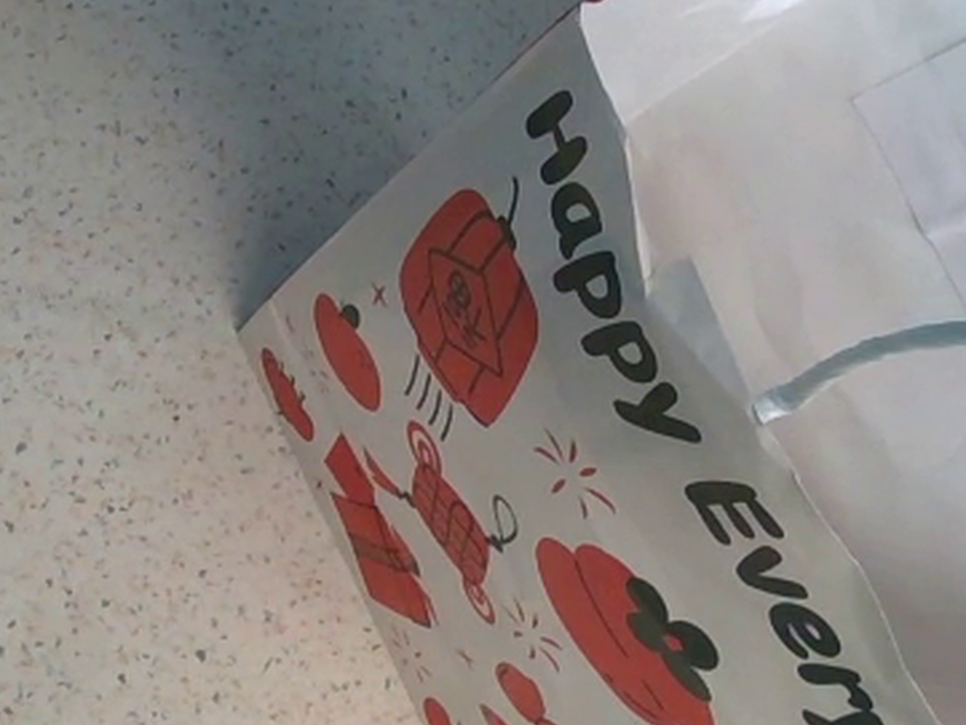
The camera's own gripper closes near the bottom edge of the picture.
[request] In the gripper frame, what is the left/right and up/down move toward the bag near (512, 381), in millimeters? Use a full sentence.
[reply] It's 5 mm right and 39 mm down in the gripper's frame.
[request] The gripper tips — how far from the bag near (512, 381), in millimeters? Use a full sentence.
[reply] The bag near (512, 381) is located 138 mm from the end effector's fingertips.
